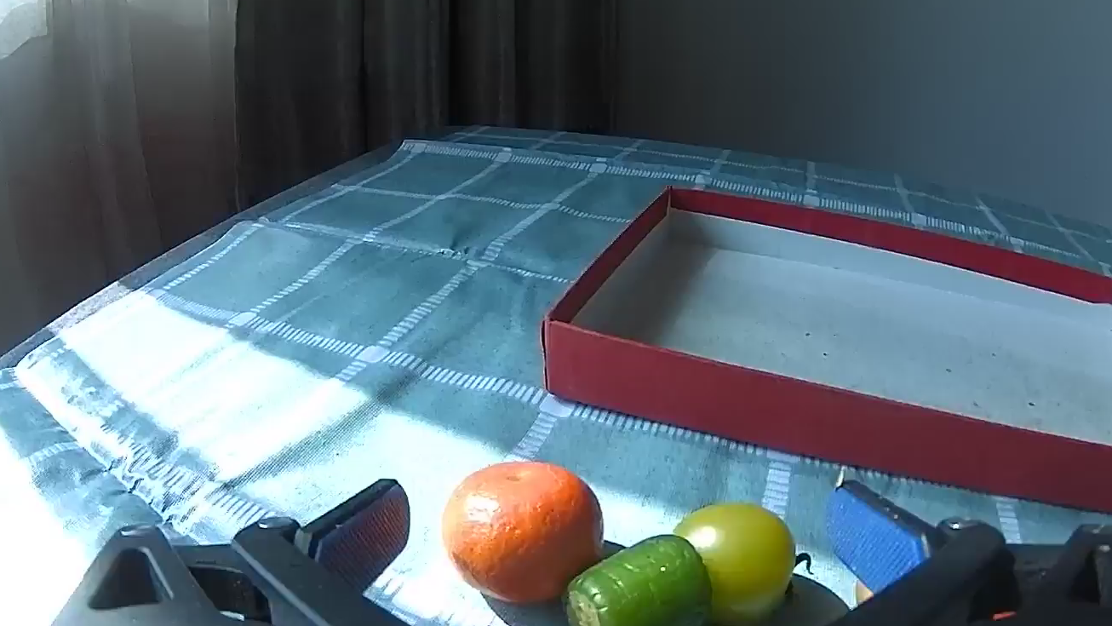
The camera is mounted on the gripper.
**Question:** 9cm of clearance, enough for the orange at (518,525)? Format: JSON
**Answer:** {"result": true}

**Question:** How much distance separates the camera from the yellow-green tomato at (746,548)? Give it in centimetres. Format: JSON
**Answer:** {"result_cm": 15.3}

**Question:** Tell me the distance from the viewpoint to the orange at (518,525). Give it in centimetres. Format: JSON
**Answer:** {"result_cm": 15.2}

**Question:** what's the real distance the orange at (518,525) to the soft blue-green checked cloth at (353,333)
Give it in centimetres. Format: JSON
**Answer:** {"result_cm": 17.0}

